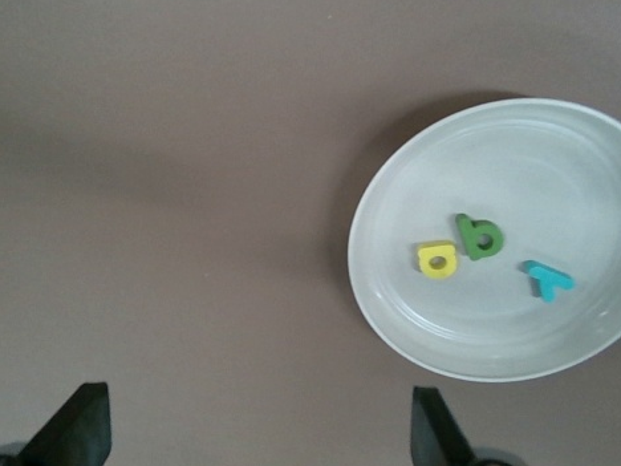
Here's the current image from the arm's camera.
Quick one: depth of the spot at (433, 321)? Approximately 36.9 centimetres.
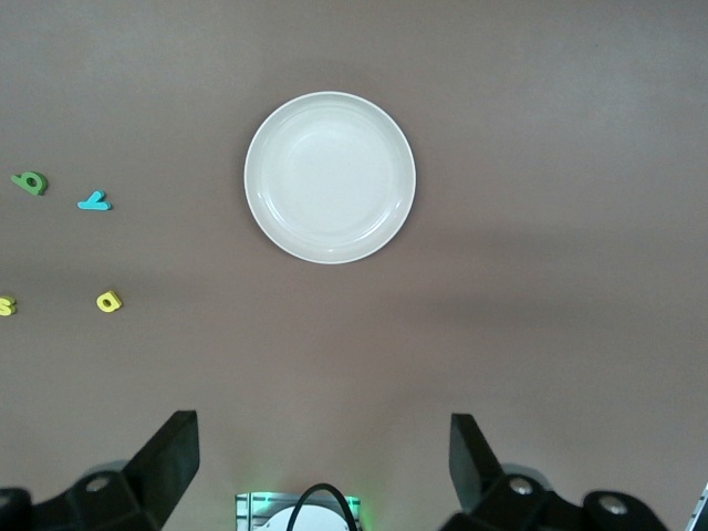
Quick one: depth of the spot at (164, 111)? Approximately 48.8 centimetres.
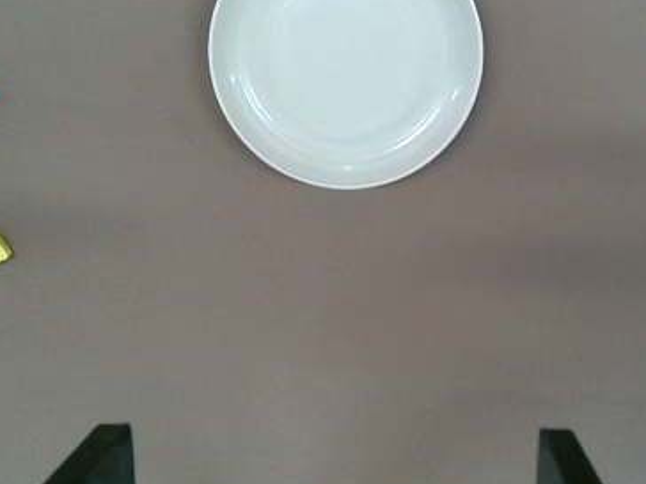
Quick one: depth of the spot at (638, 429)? Approximately 62.9 centimetres.
